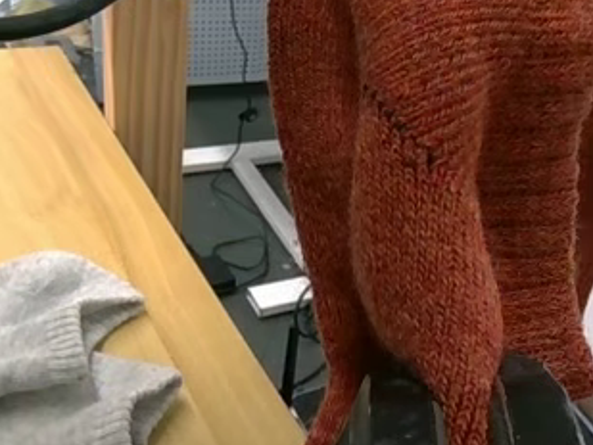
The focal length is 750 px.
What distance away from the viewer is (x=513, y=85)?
0.279ft

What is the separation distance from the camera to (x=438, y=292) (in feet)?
0.262

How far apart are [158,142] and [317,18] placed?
444mm

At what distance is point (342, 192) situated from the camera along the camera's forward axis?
10.2cm

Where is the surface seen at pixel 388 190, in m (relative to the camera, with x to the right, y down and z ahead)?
(0.010, -0.003, 0.084)

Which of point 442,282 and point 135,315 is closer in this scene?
point 442,282

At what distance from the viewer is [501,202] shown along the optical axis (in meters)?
0.094

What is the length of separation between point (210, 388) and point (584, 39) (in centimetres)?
26.8

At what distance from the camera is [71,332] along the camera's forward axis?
0.311 metres

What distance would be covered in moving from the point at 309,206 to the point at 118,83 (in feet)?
1.399

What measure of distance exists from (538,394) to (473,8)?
1.67 inches

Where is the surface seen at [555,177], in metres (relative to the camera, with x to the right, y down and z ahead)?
(0.033, -0.006, 0.093)

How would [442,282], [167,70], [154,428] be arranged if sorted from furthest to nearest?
[167,70] → [154,428] → [442,282]

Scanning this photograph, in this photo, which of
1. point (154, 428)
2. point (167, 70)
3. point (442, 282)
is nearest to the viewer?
point (442, 282)

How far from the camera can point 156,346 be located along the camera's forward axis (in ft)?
1.119

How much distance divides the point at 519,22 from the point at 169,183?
0.474 m

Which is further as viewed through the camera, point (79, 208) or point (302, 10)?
point (79, 208)

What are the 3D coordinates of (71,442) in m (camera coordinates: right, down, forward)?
(-0.083, 0.082, 0.283)

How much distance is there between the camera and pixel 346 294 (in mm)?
101

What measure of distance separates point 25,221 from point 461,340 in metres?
0.359

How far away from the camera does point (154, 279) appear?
0.378 meters

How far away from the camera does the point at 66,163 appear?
17.77 inches

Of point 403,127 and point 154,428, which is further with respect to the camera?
point 154,428
